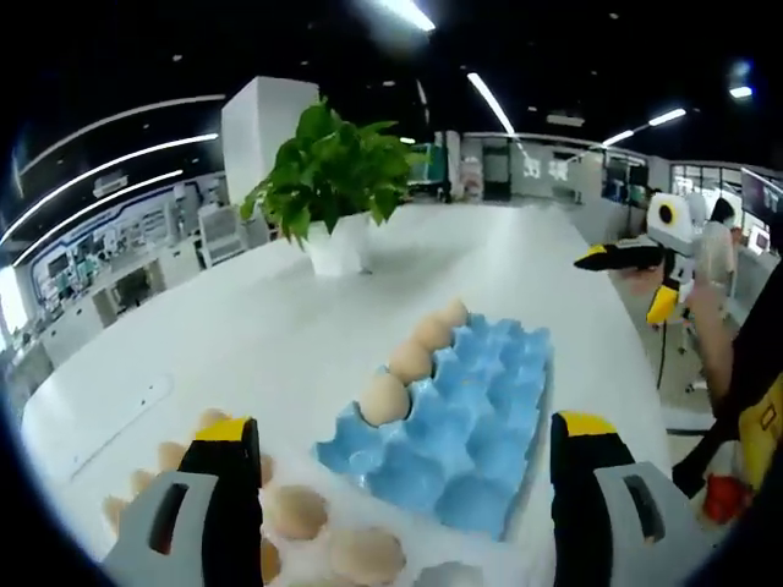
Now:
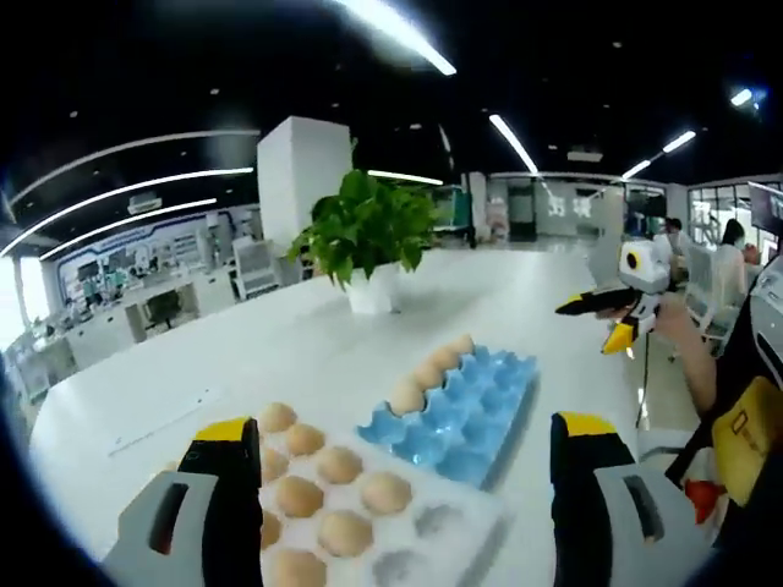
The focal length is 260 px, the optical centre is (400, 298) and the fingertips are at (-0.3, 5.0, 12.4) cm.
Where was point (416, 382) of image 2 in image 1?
[396, 372]
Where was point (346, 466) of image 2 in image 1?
[303, 516]
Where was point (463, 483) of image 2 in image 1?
[476, 535]
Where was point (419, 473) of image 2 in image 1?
[410, 522]
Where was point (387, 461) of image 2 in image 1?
[361, 506]
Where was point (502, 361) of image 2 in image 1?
[505, 333]
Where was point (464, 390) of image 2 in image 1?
[460, 377]
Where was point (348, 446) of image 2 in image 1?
[304, 482]
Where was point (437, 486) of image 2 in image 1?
[440, 542]
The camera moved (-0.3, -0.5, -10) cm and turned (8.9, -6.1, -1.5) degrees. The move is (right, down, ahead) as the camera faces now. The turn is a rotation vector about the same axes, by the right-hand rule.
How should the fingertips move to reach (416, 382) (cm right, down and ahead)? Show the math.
In image 1: (396, 372)
Lens distortion: small
Without the rotation = (396, 372) rotated by (-8.9, 6.1, 1.5) degrees = (422, 419)
Shift in y = 419 − 382 = 37 px
Pixels from centre = 419 − 298 = 121 px
Depth = (focal length × move down − pixels from centre × move ahead) ÷ shift = (260 × (-0.5) − 121 × (-10)) ÷ 37 = (-130 − (-1210)) ÷ 37 = 1080 ÷ 37 = 29.2 cm
Right of the camera ≈ 1.9 cm
Down from the camera ≈ 9.7 cm
From the fingertips = (right, down, depth) − fingertips = (1.9, 9.7, 29.2) − (-0.3, 5.0, 12.4) = (2.2, 4.7, 16.8) cm
Between the fingers? no
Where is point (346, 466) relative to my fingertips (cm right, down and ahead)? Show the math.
In image 1: (303, 516)
Lens distortion: too large to triangulate
Depth ≈ 18.8 cm
Right of the camera ≈ -4.6 cm
Down from the camera ≈ 14.6 cm
From the fingertips = (right, down, depth) − fingertips = (-4.6, 14.6, 18.8) − (-0.3, 5.0, 12.4) = (-4.3, 9.6, 6.4) cm
Between the fingers? no
